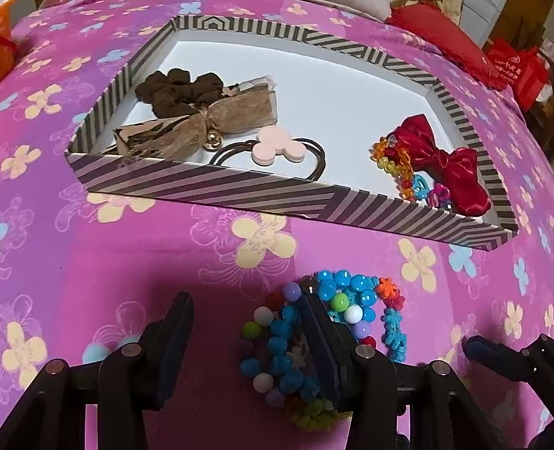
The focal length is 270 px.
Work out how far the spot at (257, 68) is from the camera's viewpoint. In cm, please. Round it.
approximately 23 cm
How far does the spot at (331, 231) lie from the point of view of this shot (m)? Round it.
approximately 0.16 m
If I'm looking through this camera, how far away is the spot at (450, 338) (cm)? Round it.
approximately 14 cm
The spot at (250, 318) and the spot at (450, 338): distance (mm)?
approximately 135 mm
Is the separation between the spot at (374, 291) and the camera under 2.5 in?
no
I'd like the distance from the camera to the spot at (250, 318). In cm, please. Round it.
approximately 13 cm
